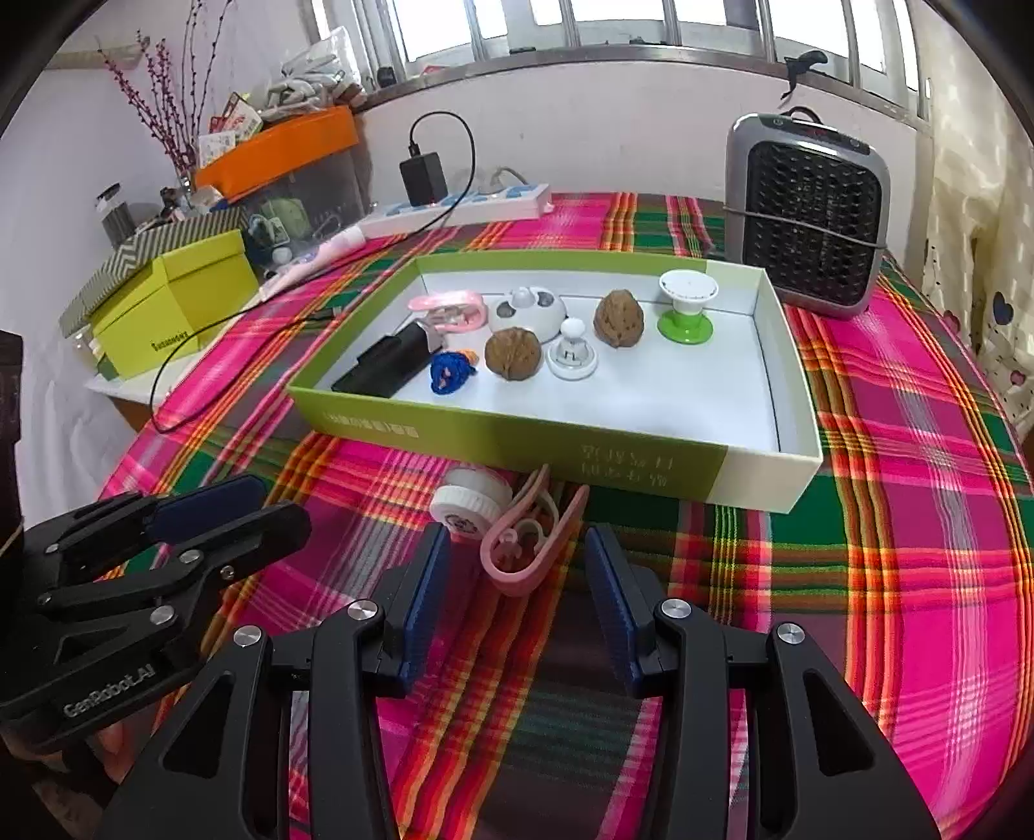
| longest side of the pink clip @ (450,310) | 3.7 centimeters. |
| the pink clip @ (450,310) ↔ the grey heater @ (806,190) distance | 23.6 centimeters. |
